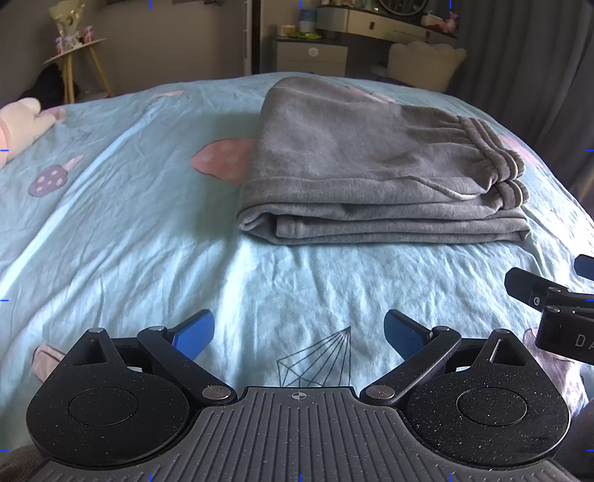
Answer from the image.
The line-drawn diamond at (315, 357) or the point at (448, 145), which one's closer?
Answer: the line-drawn diamond at (315, 357)
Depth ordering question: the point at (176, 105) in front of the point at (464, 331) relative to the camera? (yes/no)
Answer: no
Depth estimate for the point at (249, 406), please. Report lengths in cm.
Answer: about 5.6 centimeters
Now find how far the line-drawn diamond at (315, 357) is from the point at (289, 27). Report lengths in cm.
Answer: about 179.6 centimeters
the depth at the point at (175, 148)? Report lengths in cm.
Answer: about 32.7 centimeters
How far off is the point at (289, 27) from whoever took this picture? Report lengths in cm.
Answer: about 130.4 centimeters
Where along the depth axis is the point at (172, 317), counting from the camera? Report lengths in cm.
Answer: about 17.9 centimeters
